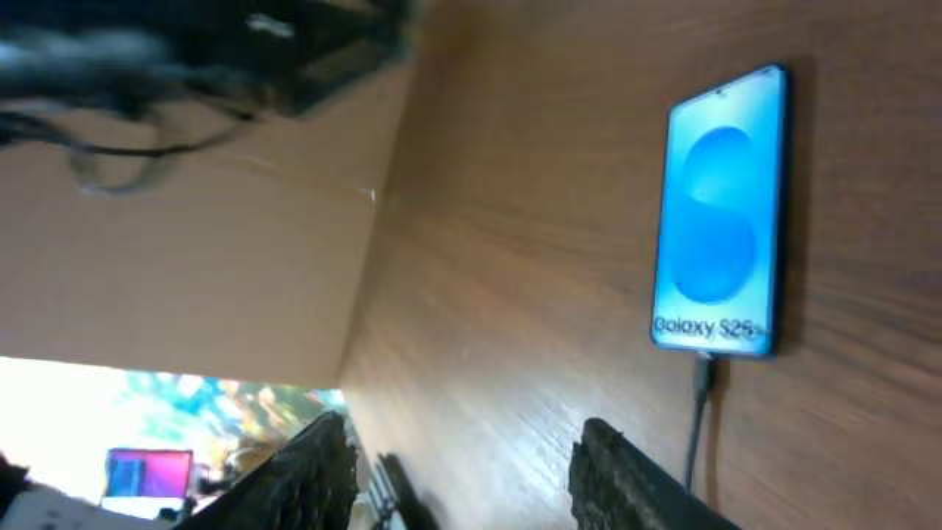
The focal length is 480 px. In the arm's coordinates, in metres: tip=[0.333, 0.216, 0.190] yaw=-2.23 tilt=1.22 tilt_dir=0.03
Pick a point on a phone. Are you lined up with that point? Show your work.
Phone: pixel (724, 164)
Going straight down, the gripper lands at: (907, 450)
Gap right in the image ≈ -0.038 m
Gap up in the image ≈ 0.152 m
Image right, in the arm's axes = (cos(yaw), sin(yaw)) = (cos(-2.23), sin(-2.23)) = (-0.612, -0.790)
Image up, in the arm's axes = (-sin(yaw), cos(yaw)) = (0.790, -0.612)
Move = gap right · image right + gap up · image up = -0.038 · (-0.612, -0.790) + 0.152 · (0.790, -0.612) = (0.143, -0.063) m
Goal = tip + move = (0.333, 0.216) + (0.143, -0.063) = (0.476, 0.153) m
Distance to move = √(0.143² + (-0.063)²) = 0.156 m
Lined up (within 0.02 m)? 0.156 ≥ 0.02, so no
